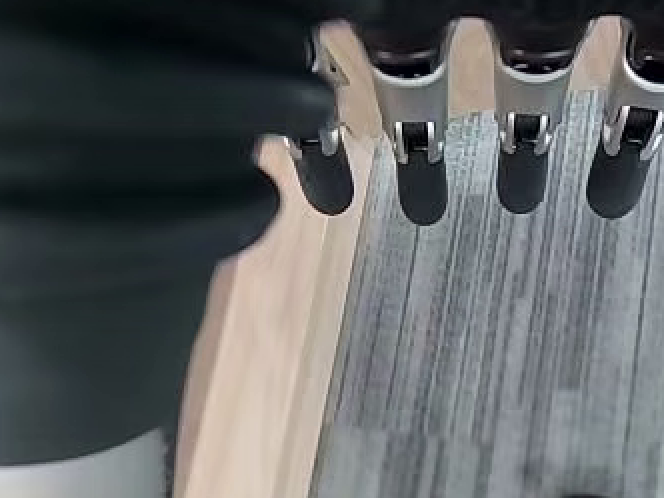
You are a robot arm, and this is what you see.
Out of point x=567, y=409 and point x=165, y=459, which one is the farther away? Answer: point x=567, y=409
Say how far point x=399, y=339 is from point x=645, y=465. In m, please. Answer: approximately 0.29 meters
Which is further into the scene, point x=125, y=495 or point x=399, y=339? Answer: point x=399, y=339
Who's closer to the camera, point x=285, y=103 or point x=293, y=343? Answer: point x=285, y=103
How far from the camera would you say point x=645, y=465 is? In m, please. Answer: approximately 0.54 meters
